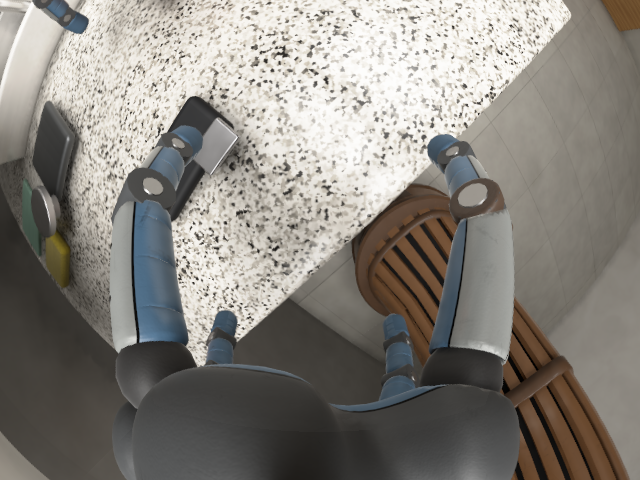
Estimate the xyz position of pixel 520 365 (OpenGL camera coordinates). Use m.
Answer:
(0.465, -0.291, -0.378)

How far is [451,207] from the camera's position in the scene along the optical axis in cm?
8.1

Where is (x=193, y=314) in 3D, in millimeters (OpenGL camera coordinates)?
(-180, -106, -305)

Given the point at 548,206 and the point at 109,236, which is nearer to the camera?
the point at 109,236

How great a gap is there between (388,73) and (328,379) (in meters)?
1.24

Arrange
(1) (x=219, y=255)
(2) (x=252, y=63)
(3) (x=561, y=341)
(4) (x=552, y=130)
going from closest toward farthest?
1. (2) (x=252, y=63)
2. (1) (x=219, y=255)
3. (4) (x=552, y=130)
4. (3) (x=561, y=341)

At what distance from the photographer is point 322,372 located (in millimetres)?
1093

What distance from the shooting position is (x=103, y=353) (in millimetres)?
448

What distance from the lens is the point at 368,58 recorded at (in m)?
0.18

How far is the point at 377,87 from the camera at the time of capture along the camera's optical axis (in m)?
0.19

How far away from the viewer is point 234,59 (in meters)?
0.18

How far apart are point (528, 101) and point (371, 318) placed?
1.58m

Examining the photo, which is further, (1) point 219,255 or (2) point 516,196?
(2) point 516,196

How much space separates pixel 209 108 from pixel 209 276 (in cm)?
19.2

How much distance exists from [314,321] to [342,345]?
9.36 inches

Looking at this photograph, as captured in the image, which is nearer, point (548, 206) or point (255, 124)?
point (255, 124)

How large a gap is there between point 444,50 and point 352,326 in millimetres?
1451

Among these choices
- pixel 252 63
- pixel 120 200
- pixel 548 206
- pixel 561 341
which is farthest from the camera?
pixel 561 341

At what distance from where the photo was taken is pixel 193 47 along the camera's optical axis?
174 mm

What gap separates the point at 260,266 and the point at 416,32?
0.971 feet

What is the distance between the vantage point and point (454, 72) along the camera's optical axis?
0.17 meters

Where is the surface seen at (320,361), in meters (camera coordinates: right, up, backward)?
(0.003, -0.622, -1.147)

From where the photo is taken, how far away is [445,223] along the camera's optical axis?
2.590ft
